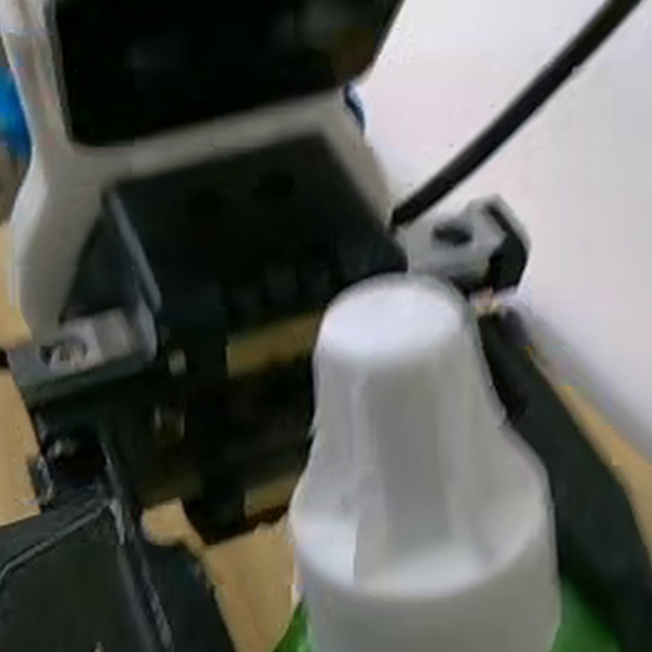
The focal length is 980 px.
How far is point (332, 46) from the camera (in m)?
0.122
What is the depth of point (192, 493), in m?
0.158
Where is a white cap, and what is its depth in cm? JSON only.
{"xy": [419, 511], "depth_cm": 9.2}
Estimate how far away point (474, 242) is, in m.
0.160
